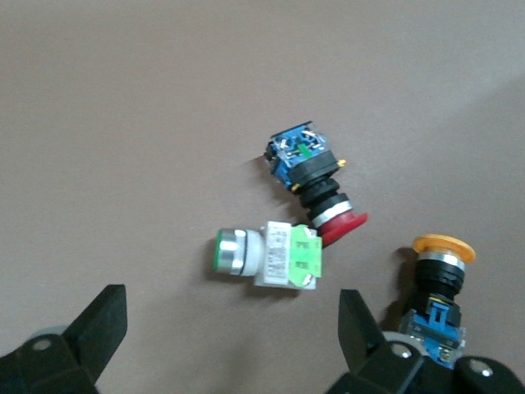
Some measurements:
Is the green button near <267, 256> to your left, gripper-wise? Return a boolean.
False
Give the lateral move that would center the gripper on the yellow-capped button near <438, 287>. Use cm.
12.2 centimetres to the right.
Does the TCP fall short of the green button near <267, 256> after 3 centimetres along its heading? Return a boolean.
True
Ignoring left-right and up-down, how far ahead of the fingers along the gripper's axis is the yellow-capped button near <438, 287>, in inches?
2.2 inches.
